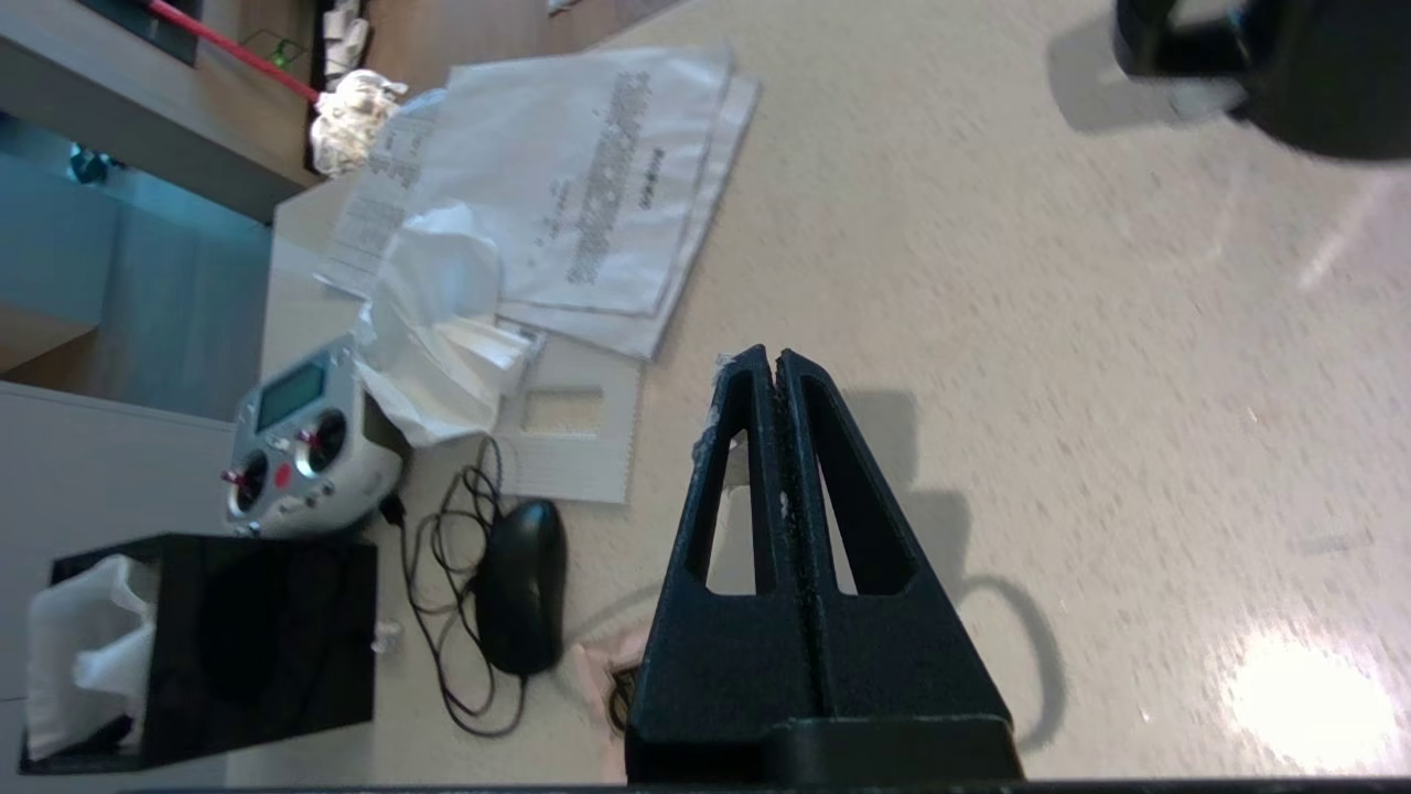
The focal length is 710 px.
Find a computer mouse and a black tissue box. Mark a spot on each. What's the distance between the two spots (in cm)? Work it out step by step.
Computer mouse: at (521, 566), depth ≈ 48.5 cm
Black tissue box: at (267, 602), depth ≈ 51.5 cm
Gap in the image plane ≈ 19.9 cm
Depth gap = 51.5 - 48.5 = 3.0 cm
Straight-line distance = √(gap in the image plane² + depth gap²) = √(19.9² + 3.0²) = 20.1 cm
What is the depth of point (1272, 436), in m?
0.32
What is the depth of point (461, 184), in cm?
63.2
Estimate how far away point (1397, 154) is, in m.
0.32
